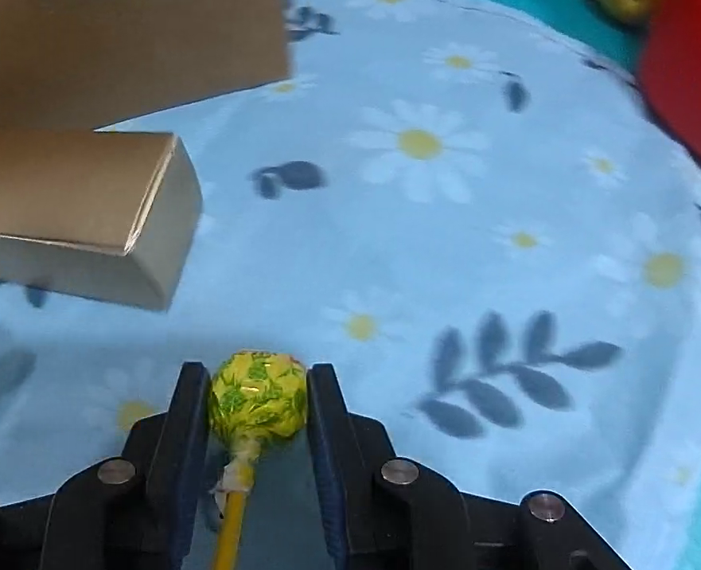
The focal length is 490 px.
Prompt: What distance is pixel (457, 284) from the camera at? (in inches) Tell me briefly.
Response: The distance from the camera to pixel (457, 284) is 6.0 inches.

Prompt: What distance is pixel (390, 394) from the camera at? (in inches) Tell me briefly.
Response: The distance from the camera to pixel (390, 394) is 5.3 inches.

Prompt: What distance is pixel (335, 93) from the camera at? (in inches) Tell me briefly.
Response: The distance from the camera to pixel (335, 93) is 7.7 inches.

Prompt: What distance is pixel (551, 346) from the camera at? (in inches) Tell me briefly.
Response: The distance from the camera to pixel (551, 346) is 5.6 inches.

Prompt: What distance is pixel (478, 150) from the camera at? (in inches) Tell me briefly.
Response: The distance from the camera to pixel (478, 150) is 7.1 inches.

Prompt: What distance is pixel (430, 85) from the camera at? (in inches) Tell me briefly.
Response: The distance from the camera to pixel (430, 85) is 7.8 inches.

